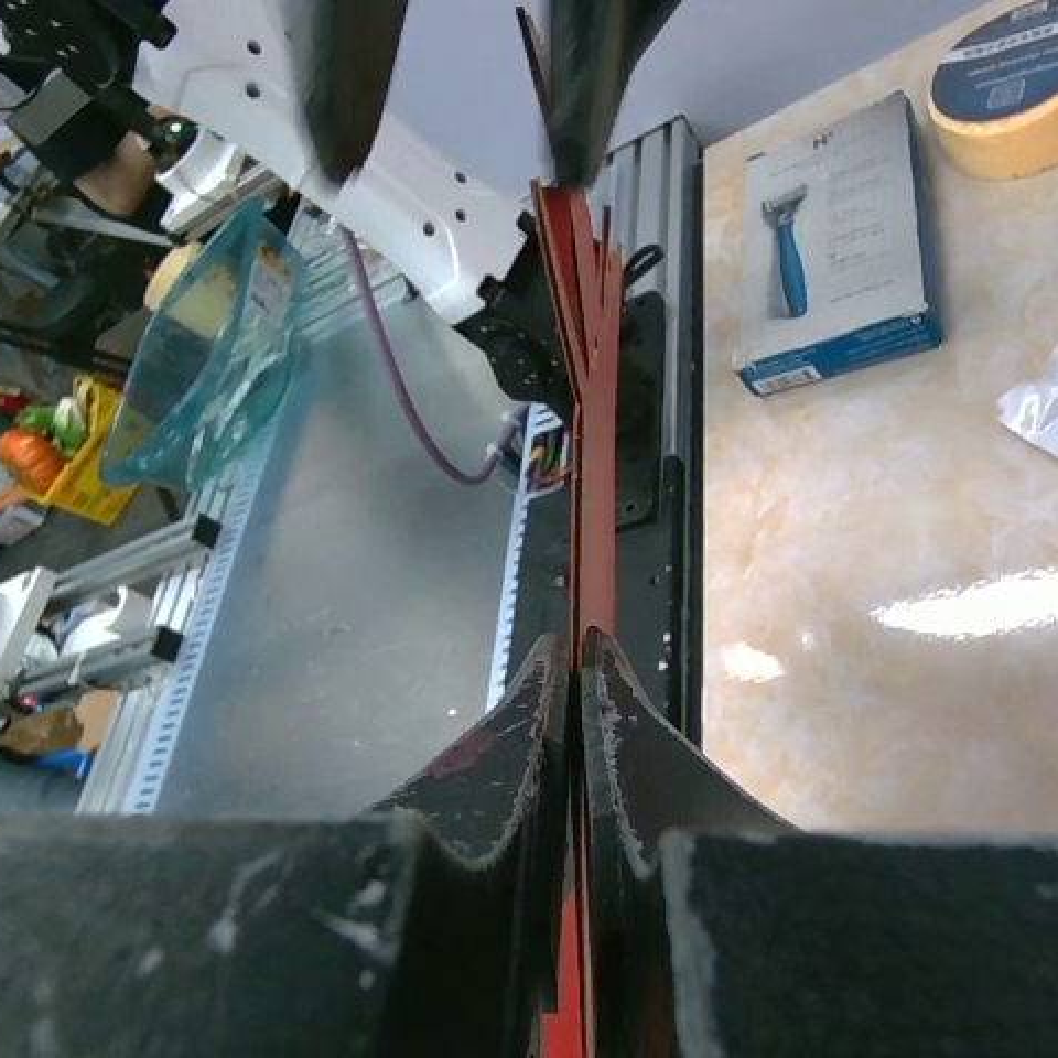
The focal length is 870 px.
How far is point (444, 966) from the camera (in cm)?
3.5
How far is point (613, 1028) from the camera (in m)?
0.066
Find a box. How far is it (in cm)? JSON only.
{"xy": [838, 221], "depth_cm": 52.1}
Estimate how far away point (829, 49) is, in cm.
67.8
